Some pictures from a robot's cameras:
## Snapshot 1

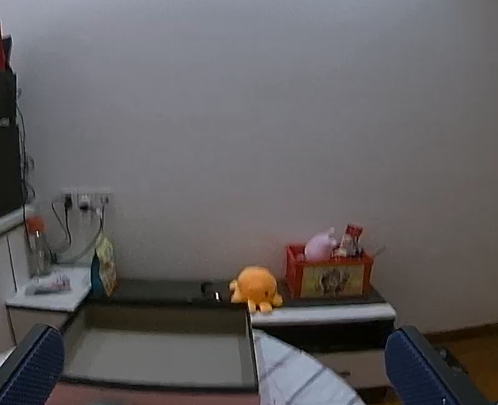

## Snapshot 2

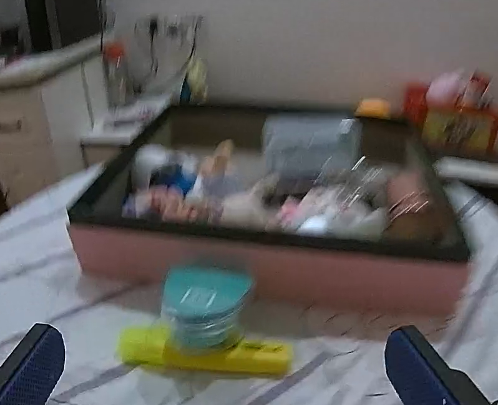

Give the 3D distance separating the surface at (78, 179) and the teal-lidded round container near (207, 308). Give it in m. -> 0.27 meters
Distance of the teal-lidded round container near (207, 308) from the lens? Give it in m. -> 0.19 meters
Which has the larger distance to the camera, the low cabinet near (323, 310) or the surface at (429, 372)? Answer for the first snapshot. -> the low cabinet near (323, 310)
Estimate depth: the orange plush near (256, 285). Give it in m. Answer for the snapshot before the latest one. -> 1.35 meters
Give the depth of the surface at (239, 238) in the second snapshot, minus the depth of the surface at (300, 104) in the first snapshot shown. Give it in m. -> -1.31 meters
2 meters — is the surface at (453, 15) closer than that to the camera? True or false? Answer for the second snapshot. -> true
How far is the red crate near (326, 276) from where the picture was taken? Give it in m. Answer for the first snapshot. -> 1.45 meters
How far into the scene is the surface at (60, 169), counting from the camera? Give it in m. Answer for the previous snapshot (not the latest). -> 1.51 meters
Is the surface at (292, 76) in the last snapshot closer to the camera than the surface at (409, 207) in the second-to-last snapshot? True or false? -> true
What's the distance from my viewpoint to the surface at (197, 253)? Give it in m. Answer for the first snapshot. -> 1.62 meters
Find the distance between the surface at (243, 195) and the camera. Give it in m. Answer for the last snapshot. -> 0.28 meters
